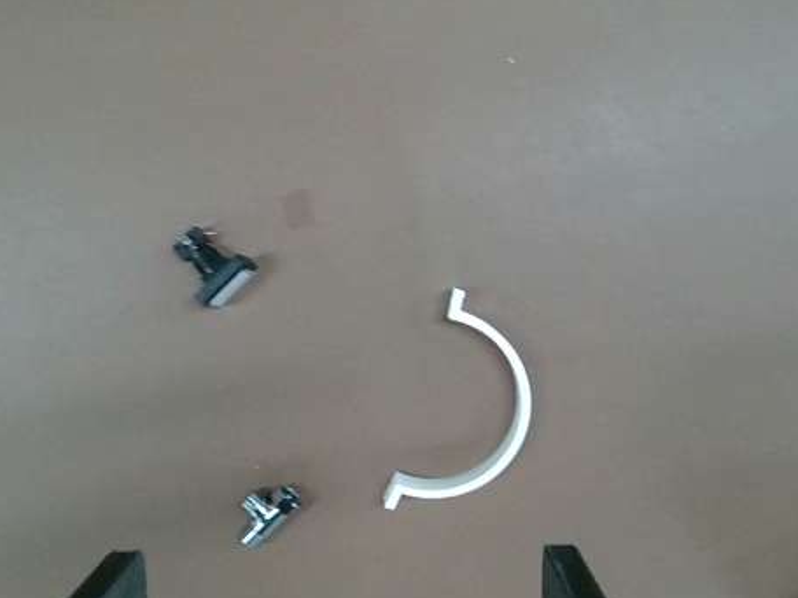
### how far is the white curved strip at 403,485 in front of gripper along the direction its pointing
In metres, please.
That'd be 0.402 metres.

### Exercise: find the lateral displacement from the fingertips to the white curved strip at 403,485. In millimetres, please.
21 millimetres right to line up with the white curved strip at 403,485.

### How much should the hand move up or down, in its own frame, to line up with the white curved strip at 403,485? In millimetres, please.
The up/down offset of the white curved strip at 403,485 from the tool axis, in gripper coordinates, is 123 millimetres down.

